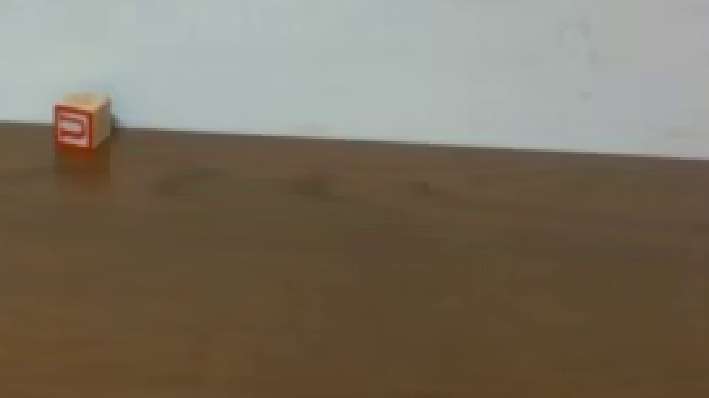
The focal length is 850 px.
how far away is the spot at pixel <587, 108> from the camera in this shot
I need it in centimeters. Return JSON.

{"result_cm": 65.8}

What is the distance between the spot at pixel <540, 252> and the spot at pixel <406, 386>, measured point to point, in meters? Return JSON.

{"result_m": 0.164}

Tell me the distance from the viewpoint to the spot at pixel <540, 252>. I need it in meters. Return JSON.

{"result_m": 0.524}

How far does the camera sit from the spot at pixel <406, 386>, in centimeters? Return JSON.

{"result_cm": 39.2}

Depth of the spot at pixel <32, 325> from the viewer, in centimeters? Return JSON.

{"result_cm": 38.2}

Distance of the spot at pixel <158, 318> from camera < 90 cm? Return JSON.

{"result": true}

